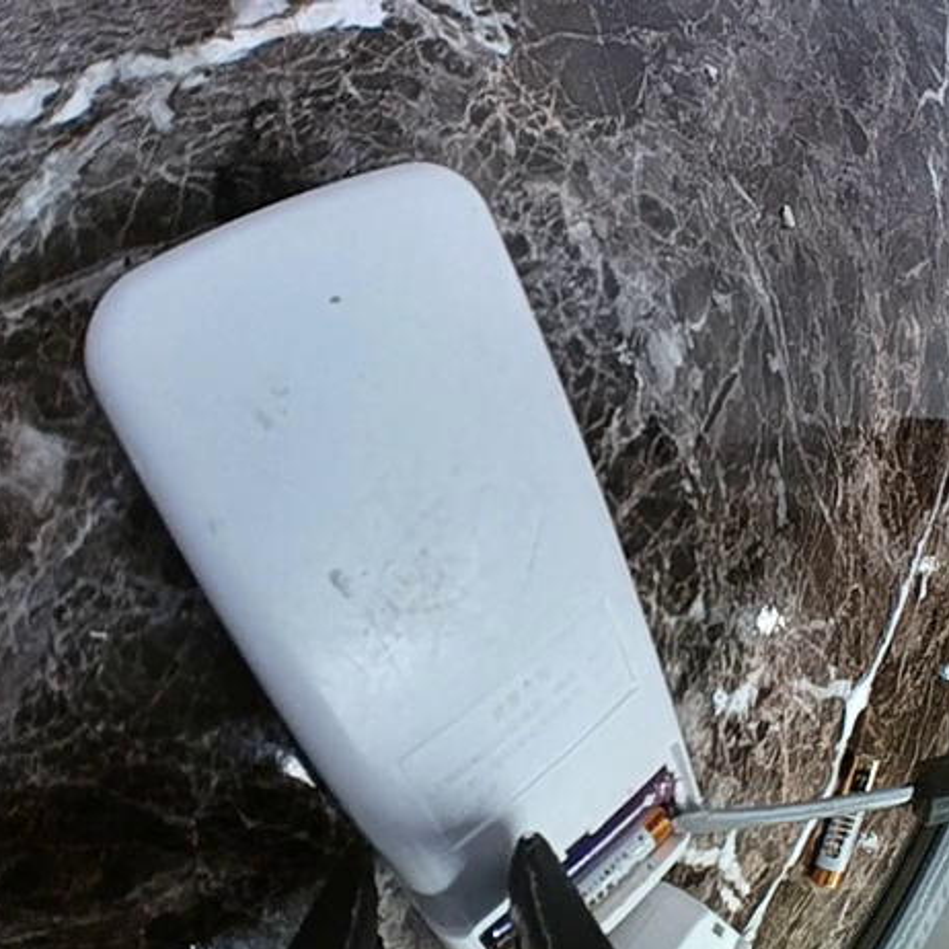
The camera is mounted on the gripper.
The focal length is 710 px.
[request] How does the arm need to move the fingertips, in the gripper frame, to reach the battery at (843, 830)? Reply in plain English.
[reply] For the tool tip to get to the battery at (843, 830), move it 122 mm to the right, 75 mm down and 54 mm forward.
